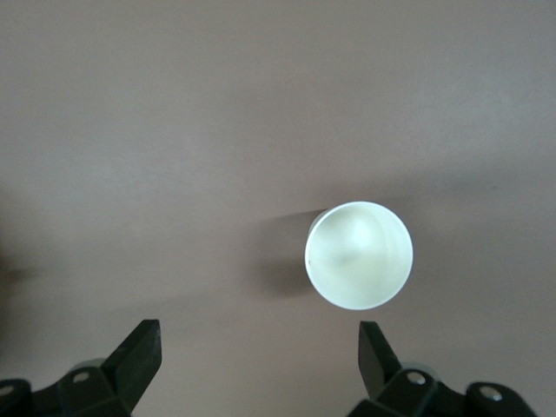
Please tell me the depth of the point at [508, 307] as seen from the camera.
32.8 centimetres

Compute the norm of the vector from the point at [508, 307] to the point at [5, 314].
49.2 centimetres

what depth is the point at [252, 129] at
31.0 centimetres

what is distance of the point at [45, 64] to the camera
30.3 centimetres

